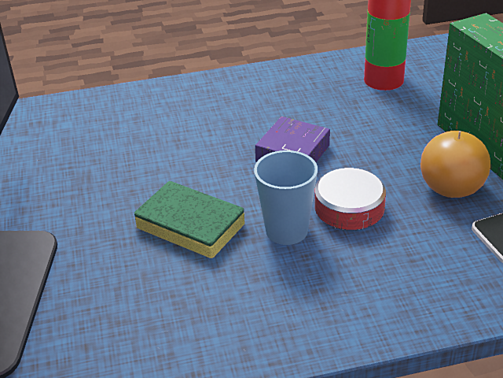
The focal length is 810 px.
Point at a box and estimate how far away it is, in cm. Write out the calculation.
Location: (294, 138)
Edges: (261, 139), (329, 139)
Apparent size = 329 - 261 = 68 px
Physical size ≈ 9.2 cm
Distance = focal length * physical size / apparent size = 810 * 9.2 / 68 = 109.6 cm
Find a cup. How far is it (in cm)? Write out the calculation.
Location: (288, 201)
Edges: (285, 150), (285, 244)
Apparent size = 244 - 150 = 94 px
Physical size ≈ 10.9 cm
Distance = focal length * physical size / apparent size = 810 * 10.9 / 94 = 93.9 cm
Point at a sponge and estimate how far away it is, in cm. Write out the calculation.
Location: (190, 219)
Edges: (146, 200), (233, 235)
Apparent size = sqrt((233 - 146)^2 + (235 - 200)^2) = 94 px
Physical size ≈ 11.6 cm
Distance = focal length * physical size / apparent size = 810 * 11.6 / 94 = 100.0 cm
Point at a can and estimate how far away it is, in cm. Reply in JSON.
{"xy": [350, 199], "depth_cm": 95.2}
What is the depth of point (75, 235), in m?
0.974
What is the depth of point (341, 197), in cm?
95.6
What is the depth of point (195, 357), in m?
0.820
